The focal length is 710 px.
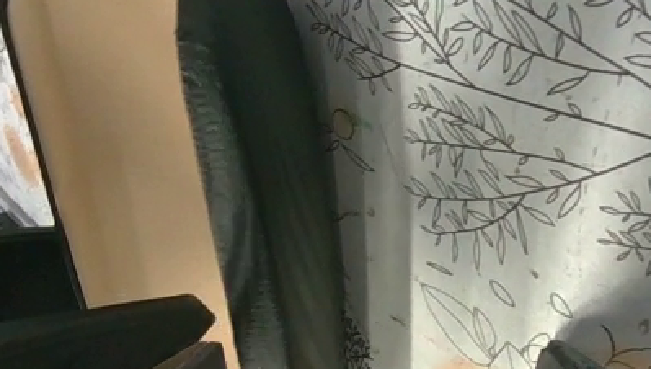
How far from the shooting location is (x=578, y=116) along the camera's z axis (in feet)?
0.40

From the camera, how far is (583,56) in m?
0.12

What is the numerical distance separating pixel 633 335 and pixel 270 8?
0.10 m

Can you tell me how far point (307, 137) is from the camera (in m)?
0.15

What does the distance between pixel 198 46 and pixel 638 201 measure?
0.268 feet

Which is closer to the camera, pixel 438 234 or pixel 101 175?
pixel 438 234

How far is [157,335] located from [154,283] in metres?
0.04

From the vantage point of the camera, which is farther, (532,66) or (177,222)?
(177,222)

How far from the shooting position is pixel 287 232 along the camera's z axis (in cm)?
14.5

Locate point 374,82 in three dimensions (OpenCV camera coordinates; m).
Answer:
(0.011, -0.023, 0.162)

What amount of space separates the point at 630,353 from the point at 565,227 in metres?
0.03

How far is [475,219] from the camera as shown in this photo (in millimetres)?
151

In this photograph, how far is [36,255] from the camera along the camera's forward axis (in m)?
0.22

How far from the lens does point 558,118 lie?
0.411 ft

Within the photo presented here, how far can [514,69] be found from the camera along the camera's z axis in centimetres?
13.0

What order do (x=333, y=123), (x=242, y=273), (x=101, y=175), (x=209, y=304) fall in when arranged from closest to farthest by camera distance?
(x=242, y=273) → (x=333, y=123) → (x=101, y=175) → (x=209, y=304)

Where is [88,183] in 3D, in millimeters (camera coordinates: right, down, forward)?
(-65, 0, 201)

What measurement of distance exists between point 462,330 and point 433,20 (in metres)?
0.07

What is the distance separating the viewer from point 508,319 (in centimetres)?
15.4

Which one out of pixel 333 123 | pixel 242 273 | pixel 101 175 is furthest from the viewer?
pixel 101 175

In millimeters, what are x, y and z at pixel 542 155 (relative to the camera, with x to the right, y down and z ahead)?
(41, -5, 131)

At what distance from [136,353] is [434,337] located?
3.07 inches
